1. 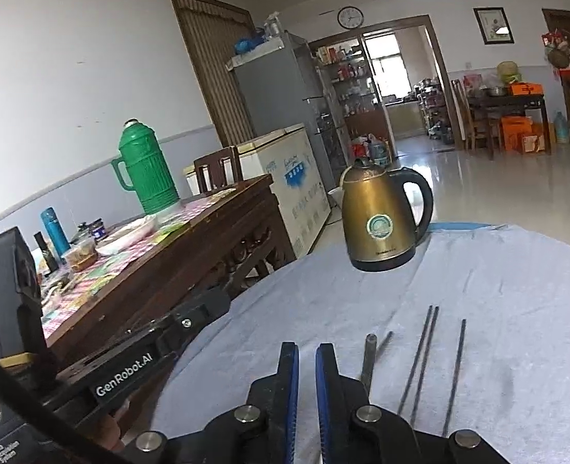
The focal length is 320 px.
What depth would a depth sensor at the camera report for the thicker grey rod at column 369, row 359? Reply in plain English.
The camera sees the thicker grey rod at column 369, row 359 at a depth of 0.42 m.
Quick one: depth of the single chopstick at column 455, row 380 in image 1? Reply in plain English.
The camera is separated from the single chopstick at column 455, row 380 in image 1 by 0.33 m.
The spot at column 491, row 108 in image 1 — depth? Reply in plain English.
Relative to the camera, the spot at column 491, row 108 in image 1 sits at a depth of 3.19 m.
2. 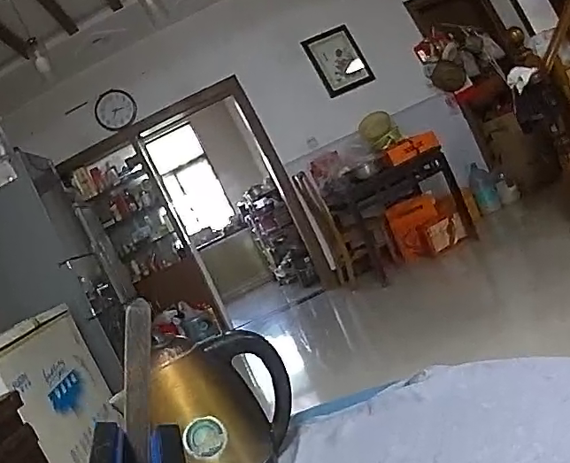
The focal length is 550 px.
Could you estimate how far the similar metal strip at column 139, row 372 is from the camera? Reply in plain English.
The depth of the similar metal strip at column 139, row 372 is 0.12 m.
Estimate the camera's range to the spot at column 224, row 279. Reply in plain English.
The scene depth at the spot at column 224, row 279 is 5.23 m.
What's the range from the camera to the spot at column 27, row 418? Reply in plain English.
The spot at column 27, row 418 is at a depth of 1.60 m.
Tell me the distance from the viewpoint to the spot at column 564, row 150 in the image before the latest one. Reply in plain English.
The range from the camera to the spot at column 564, row 150 in the image before the latest one is 2.76 m.
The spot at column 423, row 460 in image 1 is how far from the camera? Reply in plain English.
Relative to the camera, the spot at column 423, row 460 in image 1 sits at a depth of 0.06 m.
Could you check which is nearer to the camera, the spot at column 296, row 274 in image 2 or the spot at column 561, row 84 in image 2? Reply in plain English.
Depth-wise, of the spot at column 296, row 274 in image 2 and the spot at column 561, row 84 in image 2, the nearer is the spot at column 561, row 84 in image 2.
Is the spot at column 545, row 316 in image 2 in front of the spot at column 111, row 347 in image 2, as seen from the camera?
yep
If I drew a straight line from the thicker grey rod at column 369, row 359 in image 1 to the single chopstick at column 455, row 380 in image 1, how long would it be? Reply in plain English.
Straight-line distance, the thicker grey rod at column 369, row 359 in image 1 to the single chopstick at column 455, row 380 in image 1: 0.13 m.
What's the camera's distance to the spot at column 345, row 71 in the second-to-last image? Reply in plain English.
The camera sees the spot at column 345, row 71 in the second-to-last image at a depth of 4.20 m.
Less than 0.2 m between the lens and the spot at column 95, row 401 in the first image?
yep
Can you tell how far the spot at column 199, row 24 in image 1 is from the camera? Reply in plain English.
The spot at column 199, row 24 in image 1 lies at roughly 2.51 m from the camera.
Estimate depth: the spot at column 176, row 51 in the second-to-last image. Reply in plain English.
From where the picture was taken, the spot at column 176, row 51 in the second-to-last image is about 2.21 m away.
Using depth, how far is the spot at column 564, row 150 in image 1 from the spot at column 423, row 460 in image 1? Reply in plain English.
The real-world distance between the spot at column 564, row 150 in image 1 and the spot at column 423, row 460 in image 1 is approximately 4.54 m.
